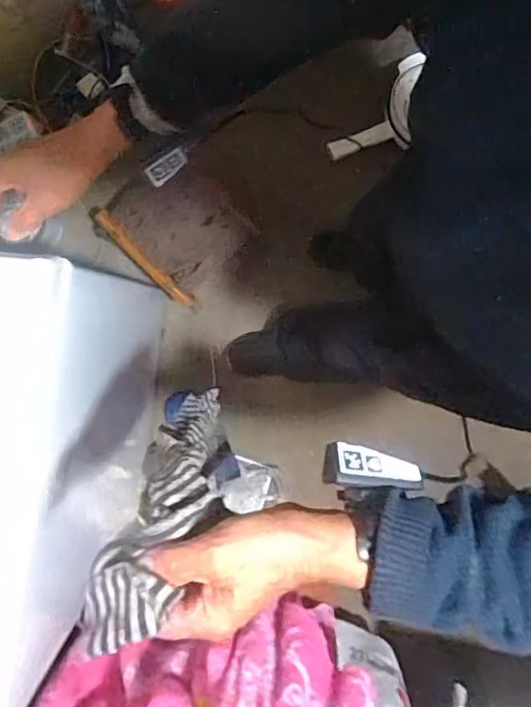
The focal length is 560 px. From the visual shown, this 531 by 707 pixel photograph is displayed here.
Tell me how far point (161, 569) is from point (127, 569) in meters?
0.023

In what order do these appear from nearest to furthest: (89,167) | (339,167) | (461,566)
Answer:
1. (461,566)
2. (89,167)
3. (339,167)

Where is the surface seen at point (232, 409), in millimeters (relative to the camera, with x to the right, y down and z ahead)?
(-79, 100, 1397)

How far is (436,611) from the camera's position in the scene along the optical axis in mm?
420

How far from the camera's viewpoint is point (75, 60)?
4.245ft

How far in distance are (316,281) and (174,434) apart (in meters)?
0.909

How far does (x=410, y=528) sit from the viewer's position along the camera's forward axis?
42.1cm

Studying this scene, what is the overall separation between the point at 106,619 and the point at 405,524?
0.687 feet

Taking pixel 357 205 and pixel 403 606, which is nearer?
pixel 403 606

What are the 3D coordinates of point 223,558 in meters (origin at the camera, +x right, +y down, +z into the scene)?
(-0.028, 0.121, 0.415)

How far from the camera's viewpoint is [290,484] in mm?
1438

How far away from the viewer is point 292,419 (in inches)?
56.10

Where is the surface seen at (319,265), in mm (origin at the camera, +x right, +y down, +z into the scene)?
(135, -242, 1401)

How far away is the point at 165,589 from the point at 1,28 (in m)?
1.106

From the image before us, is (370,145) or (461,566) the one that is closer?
(461,566)

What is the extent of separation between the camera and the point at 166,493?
465 millimetres

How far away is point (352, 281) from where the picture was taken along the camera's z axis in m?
1.413

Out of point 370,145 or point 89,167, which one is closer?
point 89,167

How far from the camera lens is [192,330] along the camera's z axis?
4.736ft

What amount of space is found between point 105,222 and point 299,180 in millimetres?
480

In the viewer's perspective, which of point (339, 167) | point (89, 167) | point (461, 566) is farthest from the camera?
point (339, 167)

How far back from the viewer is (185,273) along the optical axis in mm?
1201

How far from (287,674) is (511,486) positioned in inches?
29.33
